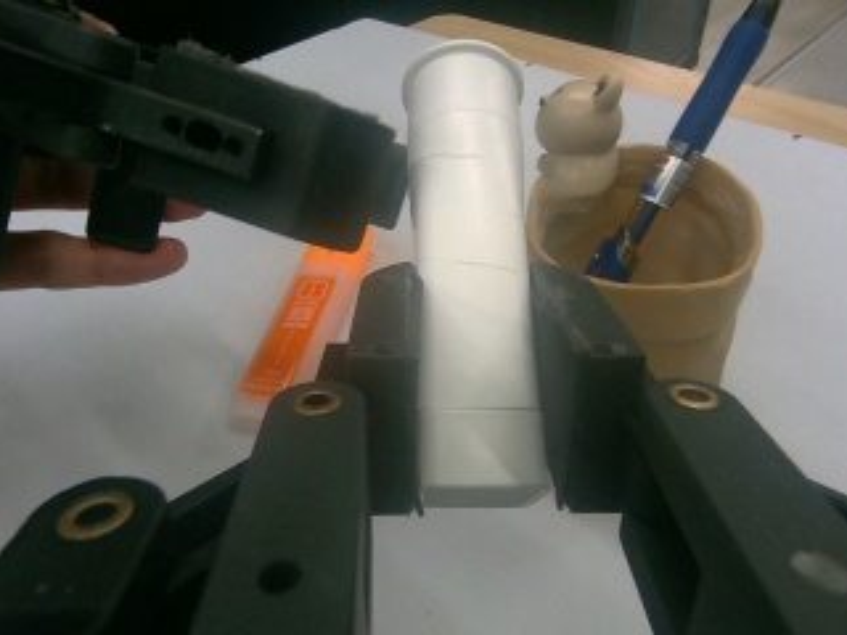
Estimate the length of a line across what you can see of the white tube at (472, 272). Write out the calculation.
True span ≈ 1.6 cm
Edge pixels: (422, 275), (525, 270)
Span in pixels = √((525 - 422)² + (275 - 270)²) = 103 px
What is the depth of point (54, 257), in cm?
14.9
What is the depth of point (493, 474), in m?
0.08
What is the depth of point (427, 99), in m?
0.10
